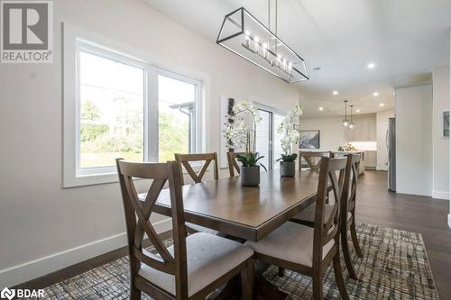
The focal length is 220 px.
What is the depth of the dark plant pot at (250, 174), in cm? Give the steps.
Opposite edges: (250, 166), (250, 186)
Real size: about 15.9 cm
Apparent size = 186 - 166 = 20 px
Distance = focal length * real size / apparent size = 220 * 15.9 / 20 = 174.9 cm
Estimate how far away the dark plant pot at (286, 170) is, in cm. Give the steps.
Opposite edges: (287, 161), (287, 177)
Real size: about 15.8 cm
Apparent size = 177 - 161 = 16 px
Distance = focal length * real size / apparent size = 220 * 15.8 / 16 = 217.2 cm
